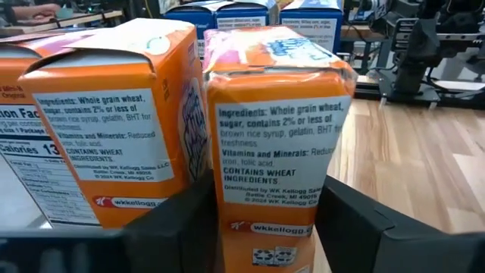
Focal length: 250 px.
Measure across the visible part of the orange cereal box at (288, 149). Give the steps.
Physical span: about 3.5 cm
Edge pixels: (212, 149), (333, 149)
Apparent span = 333 - 212 = 121 px
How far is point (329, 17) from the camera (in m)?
0.163
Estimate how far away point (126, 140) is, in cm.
8.4
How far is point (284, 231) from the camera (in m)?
0.089
